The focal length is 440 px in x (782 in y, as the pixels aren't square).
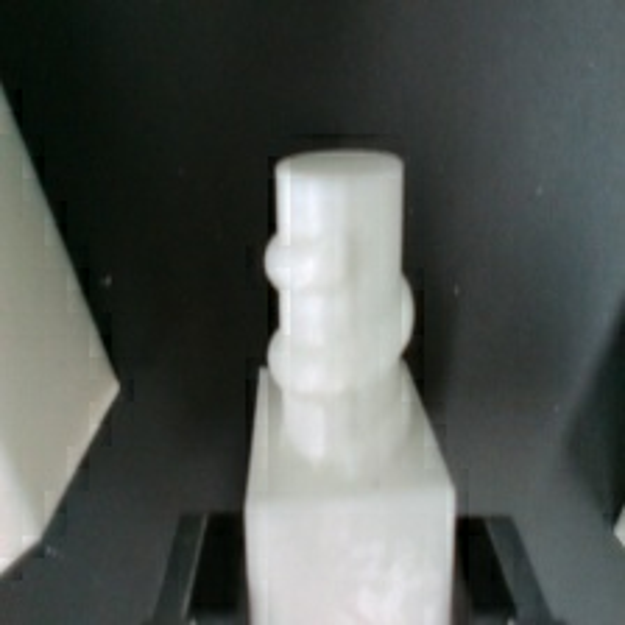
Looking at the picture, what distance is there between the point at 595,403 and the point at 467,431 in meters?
0.029

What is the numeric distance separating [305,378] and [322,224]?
0.013 metres

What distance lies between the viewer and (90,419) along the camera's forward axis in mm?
79

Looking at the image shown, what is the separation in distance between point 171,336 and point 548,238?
0.253 feet

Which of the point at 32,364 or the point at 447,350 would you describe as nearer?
the point at 32,364

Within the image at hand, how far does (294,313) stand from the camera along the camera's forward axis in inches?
2.58

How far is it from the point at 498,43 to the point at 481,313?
0.099 ft

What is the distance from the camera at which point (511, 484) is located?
99mm

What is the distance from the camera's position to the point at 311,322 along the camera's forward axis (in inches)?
2.52

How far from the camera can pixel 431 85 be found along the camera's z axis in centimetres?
8.4

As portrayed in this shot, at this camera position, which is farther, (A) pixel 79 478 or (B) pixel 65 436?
(A) pixel 79 478

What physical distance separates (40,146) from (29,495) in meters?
0.039

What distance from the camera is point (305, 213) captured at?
2.49 inches

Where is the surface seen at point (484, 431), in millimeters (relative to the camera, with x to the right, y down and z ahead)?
(37, 15, 97)

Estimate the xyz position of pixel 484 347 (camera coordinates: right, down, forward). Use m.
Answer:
(0.035, 0.005, 0.093)

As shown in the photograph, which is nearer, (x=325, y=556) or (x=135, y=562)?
(x=325, y=556)

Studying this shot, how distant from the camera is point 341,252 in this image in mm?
63

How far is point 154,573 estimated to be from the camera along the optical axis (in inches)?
3.85

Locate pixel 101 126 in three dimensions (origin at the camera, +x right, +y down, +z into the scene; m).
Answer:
(-0.040, -0.019, 0.082)

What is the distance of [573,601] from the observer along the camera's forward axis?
106mm

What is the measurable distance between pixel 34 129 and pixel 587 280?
11.0 centimetres
